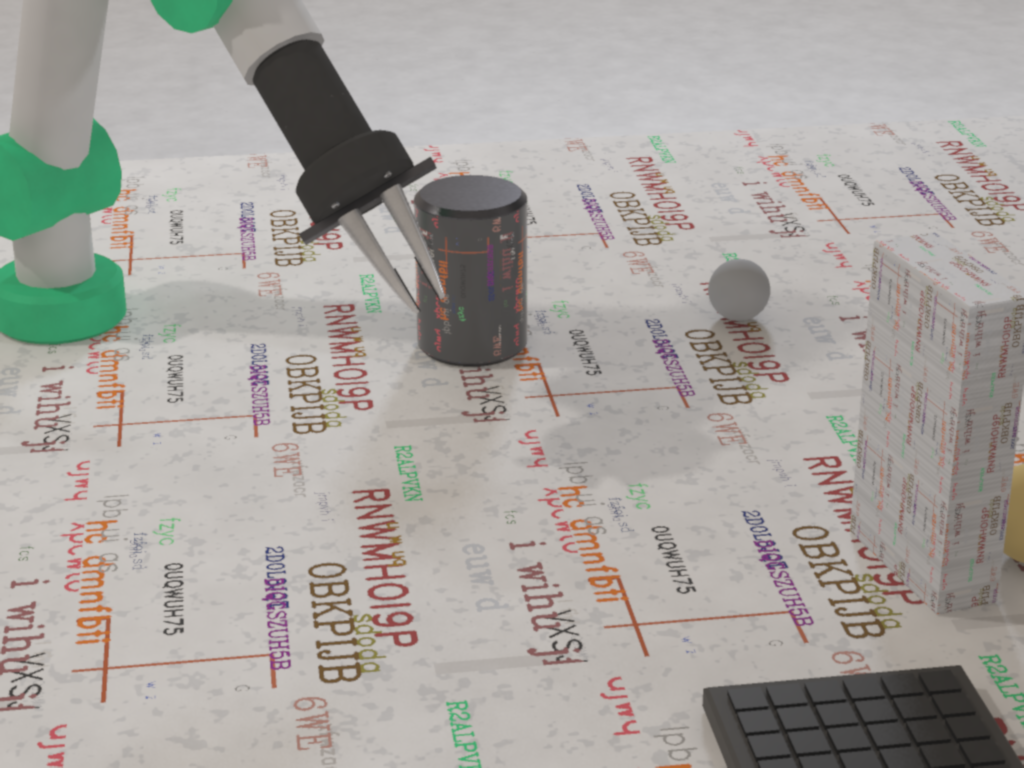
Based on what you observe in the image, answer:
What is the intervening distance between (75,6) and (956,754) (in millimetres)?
701

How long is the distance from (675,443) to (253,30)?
0.352 metres

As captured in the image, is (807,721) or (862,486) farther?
(862,486)

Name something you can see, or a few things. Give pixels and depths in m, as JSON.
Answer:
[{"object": "box", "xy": [938, 419], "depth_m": 1.014}, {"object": "ball", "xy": [739, 289], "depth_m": 1.359}]

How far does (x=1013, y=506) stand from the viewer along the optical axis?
1.068 meters

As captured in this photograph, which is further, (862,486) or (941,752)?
(862,486)

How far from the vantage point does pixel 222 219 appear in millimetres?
1560

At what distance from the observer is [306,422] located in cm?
124.8

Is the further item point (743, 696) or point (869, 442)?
point (869, 442)

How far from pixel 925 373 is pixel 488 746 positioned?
0.959 feet

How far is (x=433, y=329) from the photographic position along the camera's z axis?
131.4cm

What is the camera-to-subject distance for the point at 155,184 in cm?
163.1

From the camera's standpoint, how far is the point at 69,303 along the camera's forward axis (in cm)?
133.9

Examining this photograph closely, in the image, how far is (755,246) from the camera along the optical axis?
59.38 inches

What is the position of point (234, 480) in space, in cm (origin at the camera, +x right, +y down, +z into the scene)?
(-16.3, 5.7, 118.1)

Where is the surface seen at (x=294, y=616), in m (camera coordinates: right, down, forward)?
(-0.114, 0.122, 1.048)

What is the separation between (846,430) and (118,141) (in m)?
2.613

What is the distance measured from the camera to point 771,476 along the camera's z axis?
46.62 inches
